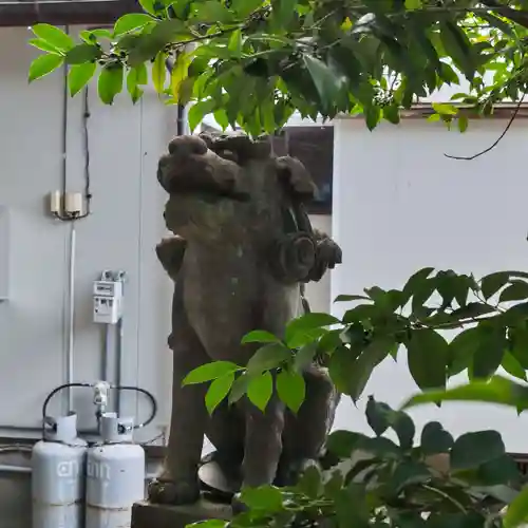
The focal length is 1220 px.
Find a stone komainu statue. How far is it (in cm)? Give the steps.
Position in the image: (234, 299)
Edges: (238, 134), (238, 486)
Size in pixels = 486 - 134 = 352 px
Physical size: about 118.1 cm
Depth = focal length * physical size / size in pixels = 1220 * 118.1 / 352 = 409.3 cm
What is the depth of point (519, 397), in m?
2.83
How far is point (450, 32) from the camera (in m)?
3.19
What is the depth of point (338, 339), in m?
3.24
